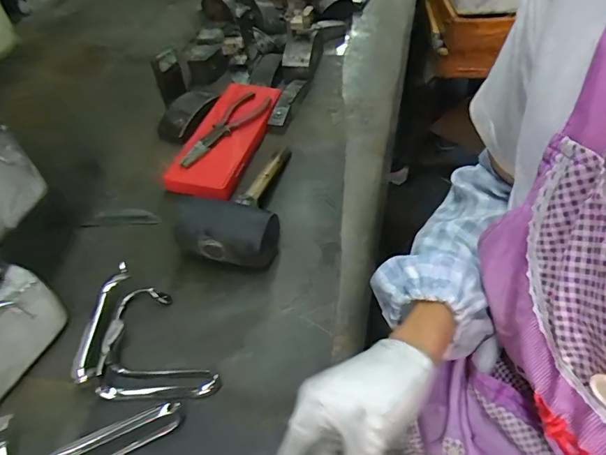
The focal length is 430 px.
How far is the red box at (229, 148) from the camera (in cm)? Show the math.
Edge pixels: (252, 85), (192, 195)
Real size: about 19.6 cm
Apparent size = sqrt((252 - 192)^2 + (195 - 85)^2) = 125 px
Distance from the camera = focal length * real size / apparent size = 430 * 19.6 / 125 = 67.4 cm
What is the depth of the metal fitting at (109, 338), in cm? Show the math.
Edge pixels: (71, 377), (220, 377)
Real size: about 15.3 cm
Apparent size = 220 - 71 = 149 px
Distance from the camera = focal length * real size / apparent size = 430 * 15.3 / 149 = 44.2 cm
